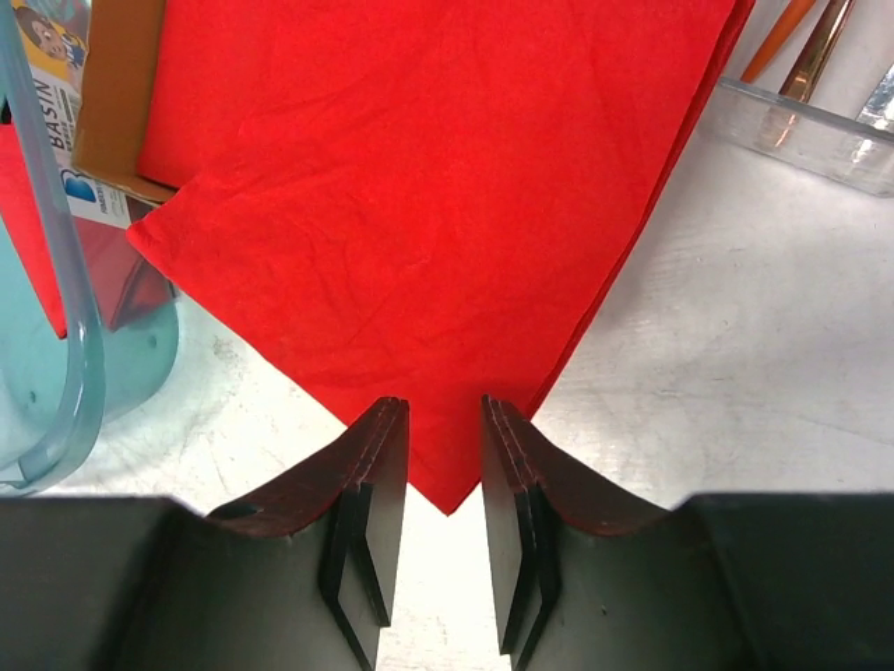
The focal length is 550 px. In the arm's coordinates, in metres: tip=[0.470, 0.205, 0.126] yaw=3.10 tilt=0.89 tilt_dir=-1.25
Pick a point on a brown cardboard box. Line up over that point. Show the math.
Brown cardboard box: at (126, 27)
Spot straight below the gripper: (477, 385)
Error right in the picture ≈ -0.210 m
Error up in the picture ≈ 0.170 m
Picture right, in the arm's axes = (cos(yaw), sin(yaw)) = (cos(3.10), sin(3.10)) = (-0.999, 0.042)
Picture up, in the arm's axes = (-sin(yaw), cos(yaw)) = (-0.042, -0.999)
Move = error right × picture right + error up × picture up = -0.210 × (-0.999, 0.042) + 0.170 × (-0.042, -0.999) = (0.203, -0.179) m
Goal = tip + move = (0.470, 0.205) + (0.203, -0.179) = (0.673, 0.026) m
Length of the move = √(0.203² + (-0.179)²) = 0.271 m
Already lined up (within 0.02 m)? 0.271 ≥ 0.02, so no
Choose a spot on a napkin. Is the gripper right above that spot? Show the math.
Napkin: at (414, 224)
Spot straight below the gripper: (477, 385)
Error right in the picture ≈ -0.031 m
Error up in the picture ≈ 0.057 m
Picture right, in the arm's axes = (cos(yaw), sin(yaw)) = (cos(3.10), sin(3.10)) = (-0.999, 0.042)
Picture up, in the arm's axes = (-sin(yaw), cos(yaw)) = (-0.042, -0.999)
Move = error right × picture right + error up × picture up = -0.031 × (-0.999, 0.042) + 0.057 × (-0.042, -0.999) = (0.029, -0.058) m
Goal = tip + move = (0.470, 0.205) + (0.029, -0.058) = (0.499, 0.147) m
Length of the move = √(0.029² + (-0.058)²) = 0.065 m
Lined up (within 0.02 m)? 0.065 ≥ 0.02, so no
